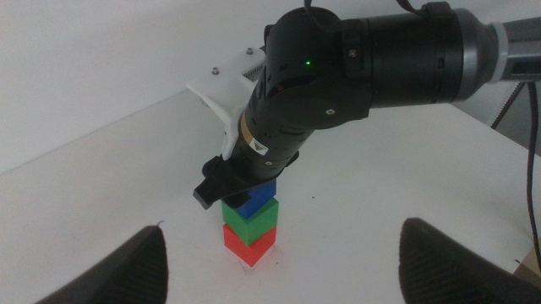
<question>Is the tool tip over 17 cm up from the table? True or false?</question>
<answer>true</answer>
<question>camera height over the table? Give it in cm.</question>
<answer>47.9</answer>
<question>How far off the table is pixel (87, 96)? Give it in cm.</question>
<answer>7.1</answer>
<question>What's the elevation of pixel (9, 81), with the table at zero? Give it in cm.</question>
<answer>14.5</answer>
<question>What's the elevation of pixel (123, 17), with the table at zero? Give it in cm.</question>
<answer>17.4</answer>
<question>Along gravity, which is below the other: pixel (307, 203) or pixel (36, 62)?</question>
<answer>pixel (307, 203)</answer>
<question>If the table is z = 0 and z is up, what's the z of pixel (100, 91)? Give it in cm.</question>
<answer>6.8</answer>
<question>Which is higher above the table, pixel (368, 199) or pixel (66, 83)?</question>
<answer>pixel (66, 83)</answer>
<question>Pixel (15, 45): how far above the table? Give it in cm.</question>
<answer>18.9</answer>
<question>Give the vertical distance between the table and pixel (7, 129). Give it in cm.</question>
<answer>7.3</answer>
